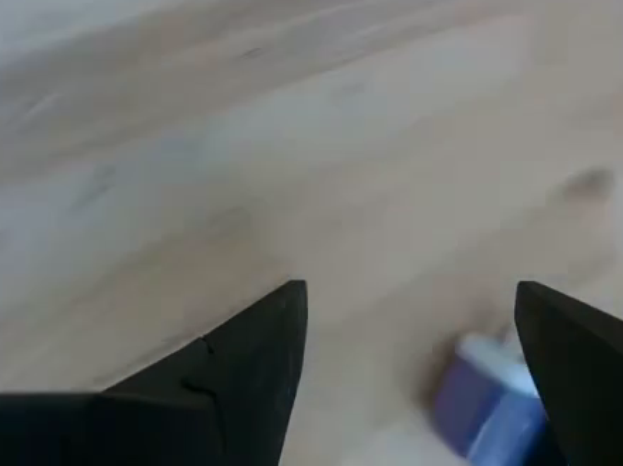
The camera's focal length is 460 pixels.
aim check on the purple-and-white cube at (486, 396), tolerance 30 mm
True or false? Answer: False.
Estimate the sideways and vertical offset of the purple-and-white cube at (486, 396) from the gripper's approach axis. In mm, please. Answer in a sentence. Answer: It's 28 mm to the right and 48 mm down in the gripper's frame.
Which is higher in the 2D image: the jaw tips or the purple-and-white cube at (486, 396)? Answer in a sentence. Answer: In the 2D image, the jaw tips appear higher than the purple-and-white cube at (486, 396).
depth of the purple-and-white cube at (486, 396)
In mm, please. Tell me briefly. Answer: Maybe 145 mm.
